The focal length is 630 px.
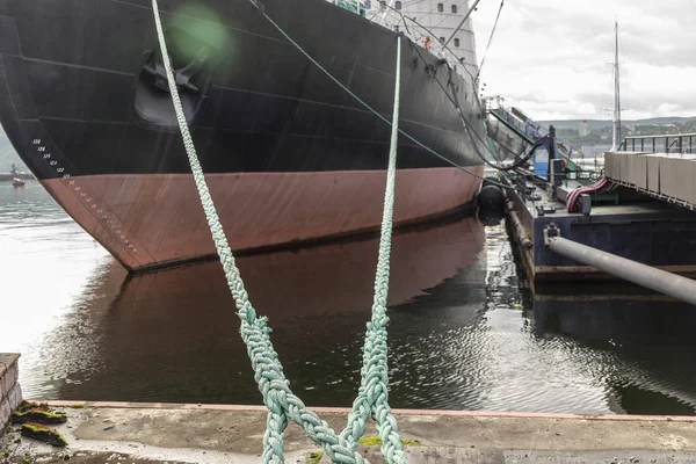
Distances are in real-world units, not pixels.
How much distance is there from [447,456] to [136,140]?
28.8 feet

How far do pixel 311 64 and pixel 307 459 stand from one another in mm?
10356

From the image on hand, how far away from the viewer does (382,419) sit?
2.19 metres

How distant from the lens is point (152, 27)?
10297 mm

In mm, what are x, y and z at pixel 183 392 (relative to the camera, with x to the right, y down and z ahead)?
(-1771, 1734, 6746)

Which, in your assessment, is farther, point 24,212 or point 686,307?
point 24,212

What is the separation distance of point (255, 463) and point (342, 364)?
144 inches

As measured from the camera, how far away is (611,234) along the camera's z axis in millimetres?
11039

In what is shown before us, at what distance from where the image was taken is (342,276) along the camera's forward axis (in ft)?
40.7

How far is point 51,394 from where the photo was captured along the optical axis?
6.70 metres

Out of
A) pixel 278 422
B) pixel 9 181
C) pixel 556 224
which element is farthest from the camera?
pixel 9 181

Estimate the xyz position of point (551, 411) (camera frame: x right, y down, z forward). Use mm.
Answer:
(2015, 1774, 6188)

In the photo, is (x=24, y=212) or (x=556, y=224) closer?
(x=556, y=224)

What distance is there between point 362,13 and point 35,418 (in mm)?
12638

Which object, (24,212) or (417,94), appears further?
(24,212)

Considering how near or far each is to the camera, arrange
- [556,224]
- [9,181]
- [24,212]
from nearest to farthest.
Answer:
1. [556,224]
2. [24,212]
3. [9,181]

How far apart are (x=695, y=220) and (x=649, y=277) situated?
3809 mm

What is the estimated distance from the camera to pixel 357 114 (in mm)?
14828

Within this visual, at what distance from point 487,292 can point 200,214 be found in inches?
221

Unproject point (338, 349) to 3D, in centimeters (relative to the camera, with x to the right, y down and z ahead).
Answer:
(-13, 153, 810)

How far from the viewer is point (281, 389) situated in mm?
2230

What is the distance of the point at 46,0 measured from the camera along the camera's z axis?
9.22 m

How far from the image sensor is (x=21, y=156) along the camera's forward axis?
9867 millimetres
